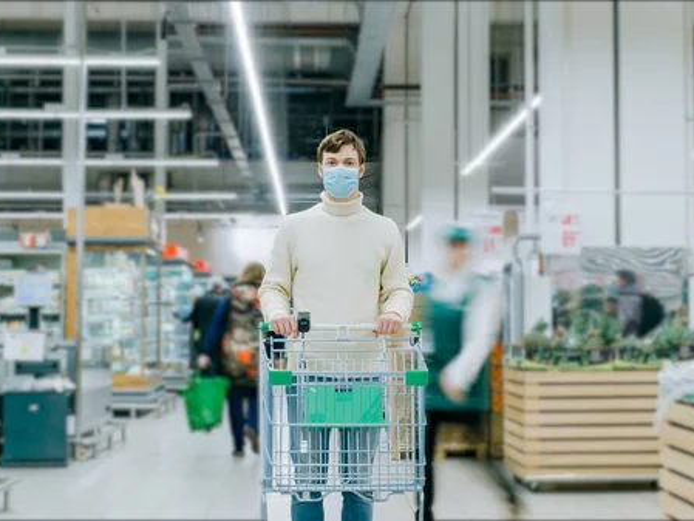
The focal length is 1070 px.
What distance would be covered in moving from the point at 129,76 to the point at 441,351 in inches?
797

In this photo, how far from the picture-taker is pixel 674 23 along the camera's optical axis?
1225 cm

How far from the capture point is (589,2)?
1267 centimetres

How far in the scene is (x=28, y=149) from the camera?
26.2 metres

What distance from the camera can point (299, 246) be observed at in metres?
0.58

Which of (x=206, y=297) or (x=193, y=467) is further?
(x=193, y=467)

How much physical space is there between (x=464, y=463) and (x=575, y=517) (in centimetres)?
285

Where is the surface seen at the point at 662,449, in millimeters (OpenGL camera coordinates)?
(2032, -1215, -6905)

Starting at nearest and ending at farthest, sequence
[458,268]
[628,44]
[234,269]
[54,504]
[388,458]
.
[388,458], [458,268], [54,504], [628,44], [234,269]

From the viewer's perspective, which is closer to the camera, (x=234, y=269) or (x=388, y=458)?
(x=388, y=458)

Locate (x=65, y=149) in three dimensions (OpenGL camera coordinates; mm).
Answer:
(-3999, 1582, -15284)

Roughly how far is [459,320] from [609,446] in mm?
7844

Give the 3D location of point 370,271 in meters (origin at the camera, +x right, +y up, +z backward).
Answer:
(0.01, -0.01, -0.57)

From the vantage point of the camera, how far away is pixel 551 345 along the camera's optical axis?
9020 millimetres

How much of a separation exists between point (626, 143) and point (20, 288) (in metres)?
6.79

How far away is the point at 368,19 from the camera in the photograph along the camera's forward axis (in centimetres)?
1446

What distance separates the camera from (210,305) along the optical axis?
7.07 meters

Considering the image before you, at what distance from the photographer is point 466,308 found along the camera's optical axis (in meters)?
1.38

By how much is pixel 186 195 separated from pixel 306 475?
22.4 meters

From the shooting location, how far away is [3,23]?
20966mm

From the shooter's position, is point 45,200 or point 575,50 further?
point 45,200

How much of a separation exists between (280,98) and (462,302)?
2088 centimetres

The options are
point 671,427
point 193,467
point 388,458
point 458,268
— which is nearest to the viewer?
point 388,458
